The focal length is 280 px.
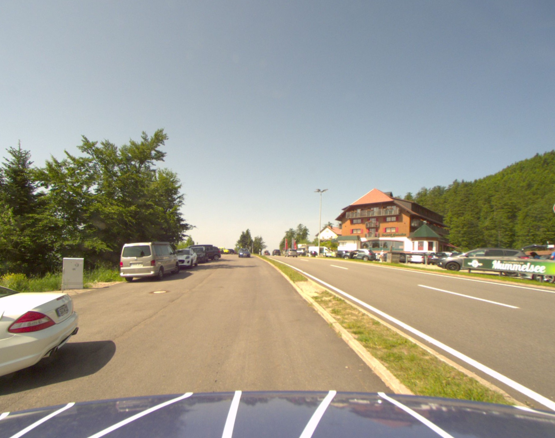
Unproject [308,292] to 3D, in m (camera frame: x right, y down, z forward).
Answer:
(1.06, 2.68, 10.09)

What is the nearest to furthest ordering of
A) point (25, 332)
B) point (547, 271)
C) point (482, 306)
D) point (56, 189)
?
point (25, 332), point (482, 306), point (547, 271), point (56, 189)

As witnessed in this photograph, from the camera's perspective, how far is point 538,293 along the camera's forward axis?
1053 centimetres

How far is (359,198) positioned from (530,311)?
79018 millimetres

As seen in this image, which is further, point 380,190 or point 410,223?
point 380,190

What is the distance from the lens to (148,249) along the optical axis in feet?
41.9

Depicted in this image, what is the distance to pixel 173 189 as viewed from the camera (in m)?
26.1

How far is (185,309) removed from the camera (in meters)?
7.32

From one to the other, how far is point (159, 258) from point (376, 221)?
246 ft

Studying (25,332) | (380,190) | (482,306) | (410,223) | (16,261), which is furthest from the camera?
(380,190)

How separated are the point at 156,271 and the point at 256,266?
9911 millimetres

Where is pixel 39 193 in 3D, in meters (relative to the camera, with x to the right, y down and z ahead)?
(-15.30, -1.70, 16.26)

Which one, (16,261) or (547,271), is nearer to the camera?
(547,271)

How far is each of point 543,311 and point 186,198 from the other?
1010 inches

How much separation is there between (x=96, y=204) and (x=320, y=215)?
33936mm

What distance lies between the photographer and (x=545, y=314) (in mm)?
7224

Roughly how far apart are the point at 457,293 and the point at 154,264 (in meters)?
12.3

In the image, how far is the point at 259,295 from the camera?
9506 millimetres

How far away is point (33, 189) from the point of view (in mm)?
15685

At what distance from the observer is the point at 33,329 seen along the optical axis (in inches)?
109

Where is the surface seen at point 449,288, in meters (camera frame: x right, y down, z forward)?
(6.31, 2.65, 11.16)

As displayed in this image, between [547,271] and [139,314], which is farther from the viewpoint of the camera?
[547,271]

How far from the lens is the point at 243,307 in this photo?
24.8 ft
